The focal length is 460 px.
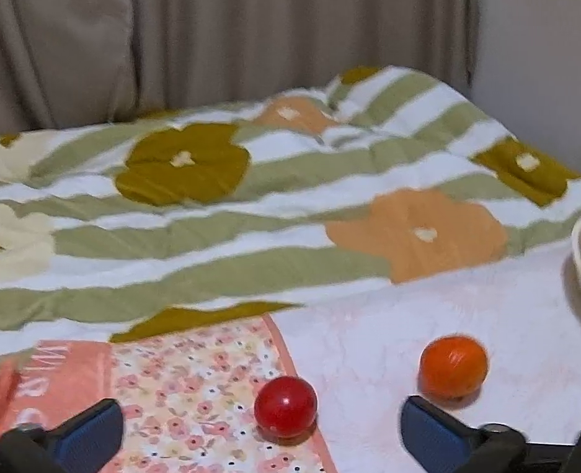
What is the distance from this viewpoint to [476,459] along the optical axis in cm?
8.1

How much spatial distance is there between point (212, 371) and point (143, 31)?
1.02 meters

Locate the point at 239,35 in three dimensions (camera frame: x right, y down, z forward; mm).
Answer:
(-133, -558, 1189)

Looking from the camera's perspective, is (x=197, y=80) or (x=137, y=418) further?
(x=197, y=80)

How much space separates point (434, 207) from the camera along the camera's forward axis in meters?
0.73

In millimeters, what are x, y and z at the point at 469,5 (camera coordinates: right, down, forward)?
(557, -730, 1234)

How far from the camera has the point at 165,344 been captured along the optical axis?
28.0cm

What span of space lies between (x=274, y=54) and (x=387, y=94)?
363 millimetres

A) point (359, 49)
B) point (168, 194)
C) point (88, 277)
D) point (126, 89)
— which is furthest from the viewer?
point (359, 49)

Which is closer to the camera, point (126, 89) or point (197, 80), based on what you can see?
point (126, 89)

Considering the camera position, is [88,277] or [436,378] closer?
[436,378]

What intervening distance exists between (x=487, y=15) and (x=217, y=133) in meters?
0.95

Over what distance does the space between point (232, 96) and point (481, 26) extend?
31.50 inches

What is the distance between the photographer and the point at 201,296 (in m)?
0.58

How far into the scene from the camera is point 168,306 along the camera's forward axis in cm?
57.8

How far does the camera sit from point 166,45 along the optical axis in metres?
1.11

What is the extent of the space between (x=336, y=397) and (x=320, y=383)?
0.01 meters

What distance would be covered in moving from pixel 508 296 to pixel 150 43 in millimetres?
1034

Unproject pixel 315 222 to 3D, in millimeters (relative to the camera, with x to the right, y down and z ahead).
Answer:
(39, -22, 712)

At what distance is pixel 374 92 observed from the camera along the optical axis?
108.8 centimetres

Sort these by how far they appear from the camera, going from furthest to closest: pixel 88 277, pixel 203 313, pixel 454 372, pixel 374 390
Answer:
pixel 88 277
pixel 203 313
pixel 374 390
pixel 454 372

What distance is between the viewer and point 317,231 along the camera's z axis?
68.3 cm

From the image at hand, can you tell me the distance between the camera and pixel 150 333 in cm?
53.9
